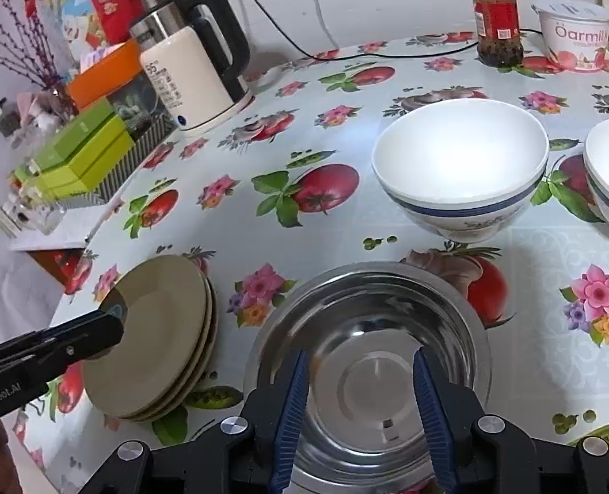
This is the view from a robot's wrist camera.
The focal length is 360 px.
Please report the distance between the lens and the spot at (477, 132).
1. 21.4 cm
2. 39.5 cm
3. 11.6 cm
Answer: 1. 21.4 cm
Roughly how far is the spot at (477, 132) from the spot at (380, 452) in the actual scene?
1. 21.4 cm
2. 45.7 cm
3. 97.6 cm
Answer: 1. 21.4 cm
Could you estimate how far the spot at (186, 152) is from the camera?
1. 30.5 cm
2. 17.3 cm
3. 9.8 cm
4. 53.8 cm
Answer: 4. 53.8 cm
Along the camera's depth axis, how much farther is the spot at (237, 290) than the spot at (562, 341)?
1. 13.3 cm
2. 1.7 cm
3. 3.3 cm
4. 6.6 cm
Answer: 1. 13.3 cm
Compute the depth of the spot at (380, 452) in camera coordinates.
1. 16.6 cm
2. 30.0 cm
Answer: 1. 16.6 cm
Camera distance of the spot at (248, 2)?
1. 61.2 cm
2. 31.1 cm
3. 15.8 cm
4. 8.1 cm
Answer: 1. 61.2 cm
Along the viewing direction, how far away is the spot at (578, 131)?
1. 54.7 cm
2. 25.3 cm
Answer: 2. 25.3 cm
